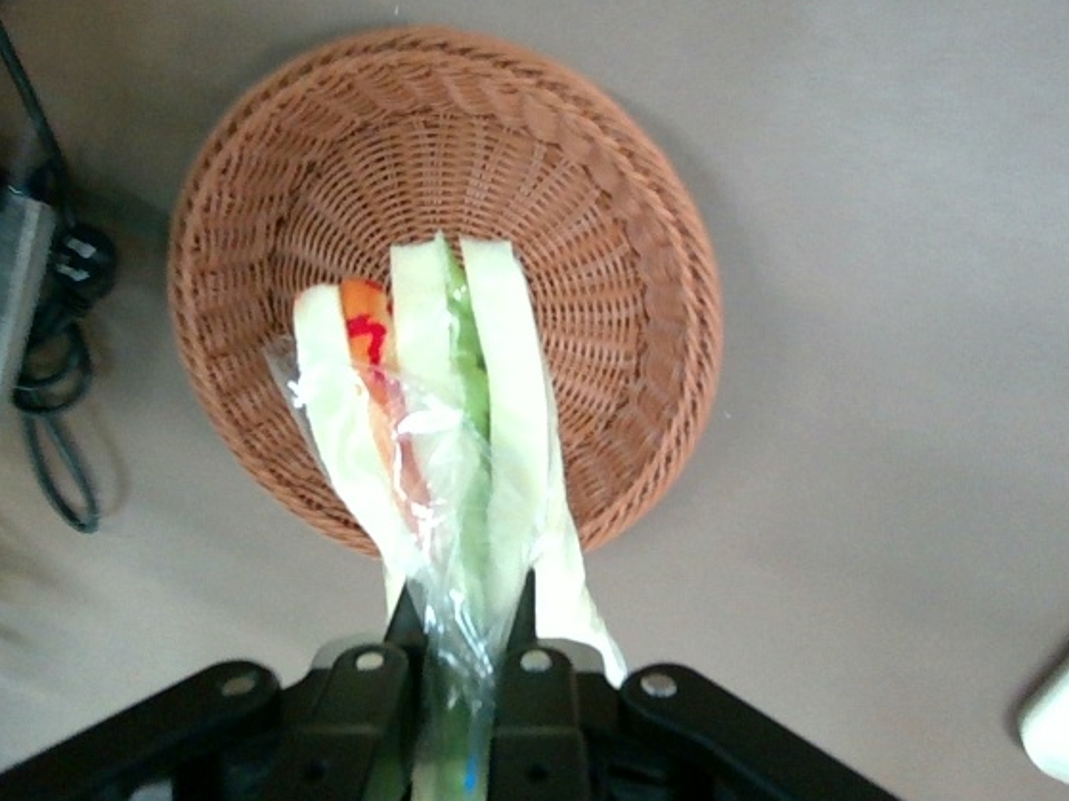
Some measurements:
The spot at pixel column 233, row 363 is 4 cm above the table.
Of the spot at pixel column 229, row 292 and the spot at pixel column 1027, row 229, the spot at pixel column 229, row 292 is higher.
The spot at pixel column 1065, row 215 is 0 cm above the table.
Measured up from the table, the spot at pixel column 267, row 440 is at 4 cm.
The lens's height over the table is 40 cm.
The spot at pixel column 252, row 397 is 3 cm above the table.
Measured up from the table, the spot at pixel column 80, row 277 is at 3 cm.
